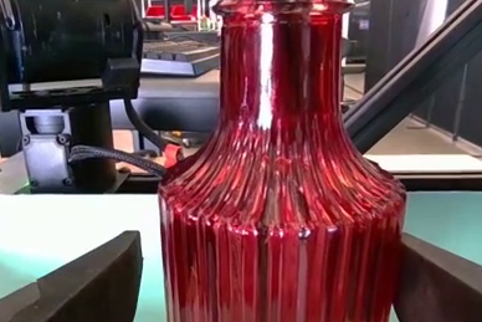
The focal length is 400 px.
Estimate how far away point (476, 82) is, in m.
3.337
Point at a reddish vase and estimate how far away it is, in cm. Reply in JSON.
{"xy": [285, 209], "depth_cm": 8.0}
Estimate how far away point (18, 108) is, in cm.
22.3
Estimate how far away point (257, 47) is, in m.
0.082
